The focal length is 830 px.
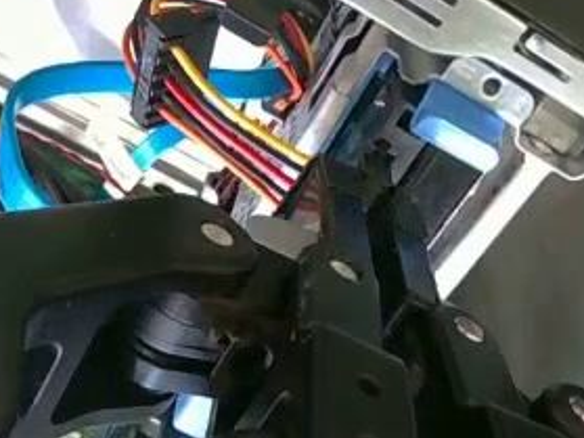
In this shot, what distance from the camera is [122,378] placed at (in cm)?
11.0

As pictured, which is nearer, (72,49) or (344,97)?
(344,97)

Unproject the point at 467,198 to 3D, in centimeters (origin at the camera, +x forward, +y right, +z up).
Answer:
(16.7, 3.5, 0.4)

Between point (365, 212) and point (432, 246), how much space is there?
0.030 metres

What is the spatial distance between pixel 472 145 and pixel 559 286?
106mm

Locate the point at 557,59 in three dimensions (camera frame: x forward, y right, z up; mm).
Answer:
(137, 43, 26)

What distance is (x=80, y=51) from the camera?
1.048 ft

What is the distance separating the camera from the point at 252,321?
114 millimetres

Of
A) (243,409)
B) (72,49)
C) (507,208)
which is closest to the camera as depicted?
(243,409)

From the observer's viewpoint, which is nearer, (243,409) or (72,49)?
(243,409)

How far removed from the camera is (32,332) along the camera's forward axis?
0.291 ft

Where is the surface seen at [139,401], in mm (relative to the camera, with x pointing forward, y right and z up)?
(111, -21, -25)

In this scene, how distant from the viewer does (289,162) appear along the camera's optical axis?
0.551ft

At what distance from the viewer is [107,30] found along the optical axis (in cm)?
31.4

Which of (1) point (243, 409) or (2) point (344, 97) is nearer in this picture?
(1) point (243, 409)

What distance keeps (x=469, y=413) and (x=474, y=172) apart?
6.6 cm

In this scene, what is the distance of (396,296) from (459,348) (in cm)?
1.5

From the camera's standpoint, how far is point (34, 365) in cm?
9.5

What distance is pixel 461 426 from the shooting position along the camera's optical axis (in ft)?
0.357

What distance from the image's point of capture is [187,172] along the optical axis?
312 millimetres

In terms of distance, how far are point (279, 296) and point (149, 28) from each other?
0.224 ft

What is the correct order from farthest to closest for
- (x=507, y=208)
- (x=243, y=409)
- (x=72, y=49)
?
1. (x=72, y=49)
2. (x=507, y=208)
3. (x=243, y=409)

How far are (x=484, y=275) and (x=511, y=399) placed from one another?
0.198 metres
